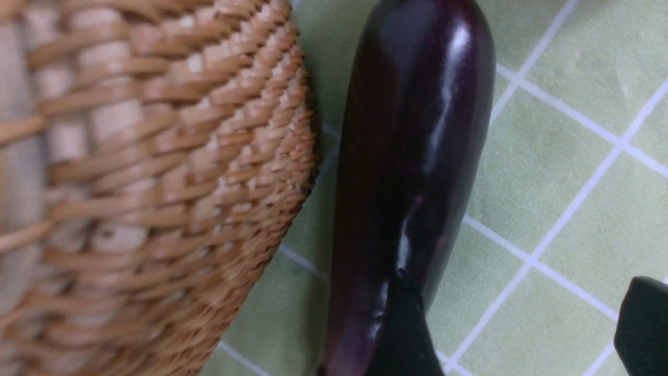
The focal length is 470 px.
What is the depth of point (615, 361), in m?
0.161
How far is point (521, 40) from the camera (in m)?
0.159
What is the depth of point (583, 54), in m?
0.156
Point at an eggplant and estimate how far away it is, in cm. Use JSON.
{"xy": [420, 86], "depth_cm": 12.5}
